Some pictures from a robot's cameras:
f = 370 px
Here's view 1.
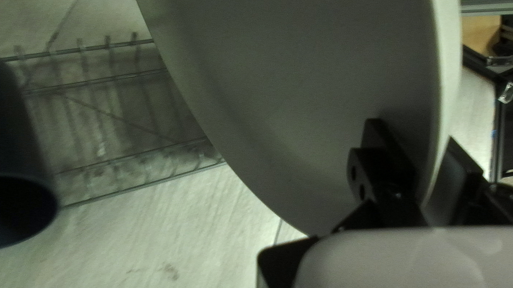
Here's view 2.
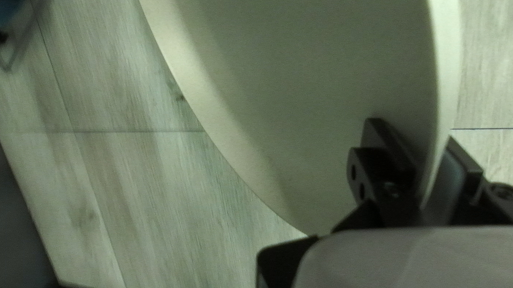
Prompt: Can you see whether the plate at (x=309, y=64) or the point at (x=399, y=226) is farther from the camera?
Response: The plate at (x=309, y=64).

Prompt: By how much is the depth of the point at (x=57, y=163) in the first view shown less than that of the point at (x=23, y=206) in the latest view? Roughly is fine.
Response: 25 cm.

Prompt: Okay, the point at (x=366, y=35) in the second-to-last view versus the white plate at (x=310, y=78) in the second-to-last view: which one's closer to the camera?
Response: The point at (x=366, y=35) in the second-to-last view.

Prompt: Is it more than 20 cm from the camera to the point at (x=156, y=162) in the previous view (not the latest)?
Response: Yes.

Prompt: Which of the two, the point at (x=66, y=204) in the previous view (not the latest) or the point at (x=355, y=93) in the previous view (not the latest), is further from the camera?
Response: The point at (x=66, y=204) in the previous view (not the latest).

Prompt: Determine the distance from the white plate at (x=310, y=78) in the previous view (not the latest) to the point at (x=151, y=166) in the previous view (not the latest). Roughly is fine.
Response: 26 cm.

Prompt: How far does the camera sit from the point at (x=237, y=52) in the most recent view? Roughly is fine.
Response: 22 cm.

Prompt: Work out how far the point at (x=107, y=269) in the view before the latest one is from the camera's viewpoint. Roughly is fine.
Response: 36 cm.

